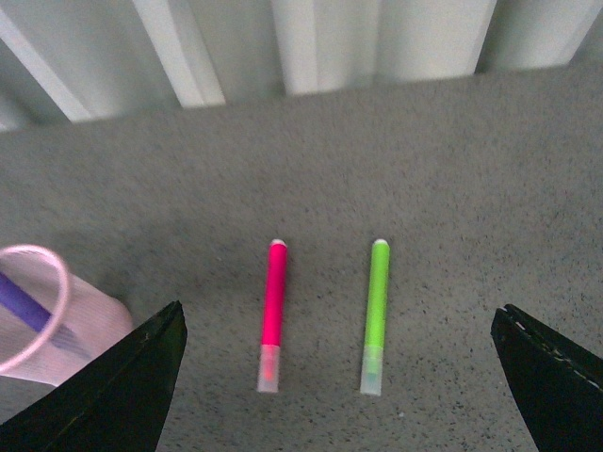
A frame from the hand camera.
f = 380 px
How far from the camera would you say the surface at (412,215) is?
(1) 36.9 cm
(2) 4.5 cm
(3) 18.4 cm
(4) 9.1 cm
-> 1
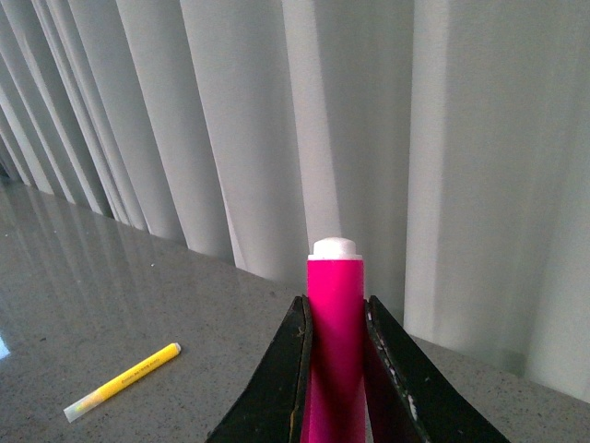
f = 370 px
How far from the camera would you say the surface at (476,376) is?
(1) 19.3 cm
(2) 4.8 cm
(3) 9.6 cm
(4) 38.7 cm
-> 4
